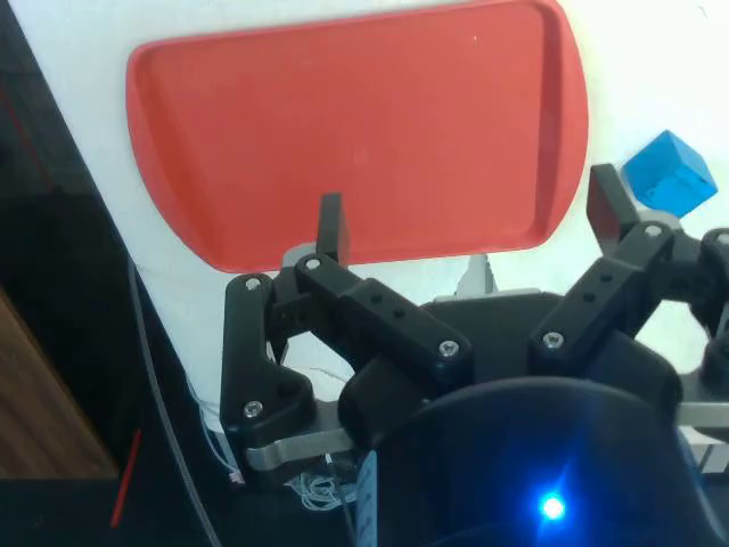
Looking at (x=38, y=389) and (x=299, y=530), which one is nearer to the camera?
(x=38, y=389)

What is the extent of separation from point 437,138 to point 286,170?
145 mm

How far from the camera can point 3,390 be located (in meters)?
1.016

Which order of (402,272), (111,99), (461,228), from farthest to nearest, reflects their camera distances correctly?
(402,272), (461,228), (111,99)

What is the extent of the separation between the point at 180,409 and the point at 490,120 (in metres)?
0.811

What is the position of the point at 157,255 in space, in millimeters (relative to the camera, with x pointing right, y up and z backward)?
(-224, 32, -744)

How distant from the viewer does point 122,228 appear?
28.27 inches

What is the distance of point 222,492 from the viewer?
112.4cm

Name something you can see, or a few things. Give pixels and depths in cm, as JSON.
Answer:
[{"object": "blue cube", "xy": [673, 173], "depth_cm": 58.5}]

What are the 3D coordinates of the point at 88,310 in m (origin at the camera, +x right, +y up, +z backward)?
(-0.506, -0.045, -1.266)

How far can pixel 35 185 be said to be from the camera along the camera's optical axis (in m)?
1.402

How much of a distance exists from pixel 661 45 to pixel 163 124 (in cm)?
42.1

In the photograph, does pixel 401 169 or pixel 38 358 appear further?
pixel 38 358

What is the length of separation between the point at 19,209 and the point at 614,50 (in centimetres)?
121.7

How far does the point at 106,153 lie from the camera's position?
2.137 ft

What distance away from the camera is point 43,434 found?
3.559 feet

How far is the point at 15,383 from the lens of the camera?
1.004 metres

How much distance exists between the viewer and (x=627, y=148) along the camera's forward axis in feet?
2.061
